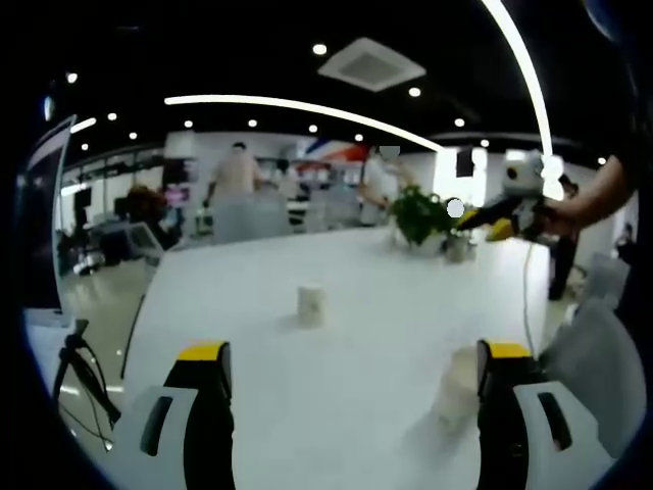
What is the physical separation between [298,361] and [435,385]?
0.715 ft

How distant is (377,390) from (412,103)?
4.42 meters

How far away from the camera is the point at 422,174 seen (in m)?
5.47

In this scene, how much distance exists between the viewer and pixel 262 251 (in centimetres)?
88.0

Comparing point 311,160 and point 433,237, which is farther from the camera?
point 311,160

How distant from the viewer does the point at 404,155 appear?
571.3 centimetres

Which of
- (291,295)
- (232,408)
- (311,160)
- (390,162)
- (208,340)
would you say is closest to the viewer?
(232,408)

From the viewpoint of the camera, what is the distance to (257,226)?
1.10 m

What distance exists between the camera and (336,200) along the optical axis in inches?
106.31

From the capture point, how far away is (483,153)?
4.33m

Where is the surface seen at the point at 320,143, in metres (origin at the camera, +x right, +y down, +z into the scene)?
(-0.755, -2.814, 5.157)

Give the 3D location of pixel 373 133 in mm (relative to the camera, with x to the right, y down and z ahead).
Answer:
(689, -3370, 5545)

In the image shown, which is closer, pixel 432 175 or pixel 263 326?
pixel 263 326

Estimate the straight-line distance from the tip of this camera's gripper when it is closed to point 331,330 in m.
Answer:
0.30

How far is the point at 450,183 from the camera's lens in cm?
512.6

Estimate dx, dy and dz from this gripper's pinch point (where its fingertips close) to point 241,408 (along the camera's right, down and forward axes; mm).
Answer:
(-141, 157, 80)

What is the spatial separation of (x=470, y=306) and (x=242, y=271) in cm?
69.8

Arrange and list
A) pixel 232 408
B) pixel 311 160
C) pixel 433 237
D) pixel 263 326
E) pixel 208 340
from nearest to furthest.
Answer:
pixel 232 408 → pixel 208 340 → pixel 263 326 → pixel 433 237 → pixel 311 160

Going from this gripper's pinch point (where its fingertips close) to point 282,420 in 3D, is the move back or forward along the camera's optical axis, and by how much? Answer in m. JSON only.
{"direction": "forward", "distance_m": 0.077}

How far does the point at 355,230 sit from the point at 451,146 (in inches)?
202.52

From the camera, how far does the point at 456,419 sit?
0.562ft

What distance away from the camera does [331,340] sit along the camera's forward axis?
1.226 feet

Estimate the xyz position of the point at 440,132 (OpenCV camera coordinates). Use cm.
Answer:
(217.2, -285.9, 433.9)

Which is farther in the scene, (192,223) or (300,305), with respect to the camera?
(192,223)

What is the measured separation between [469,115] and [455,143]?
5.266 feet

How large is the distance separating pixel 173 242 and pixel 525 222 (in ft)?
7.46

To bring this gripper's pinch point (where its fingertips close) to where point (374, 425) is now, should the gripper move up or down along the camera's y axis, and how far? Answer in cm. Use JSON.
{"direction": "down", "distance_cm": 16.5}
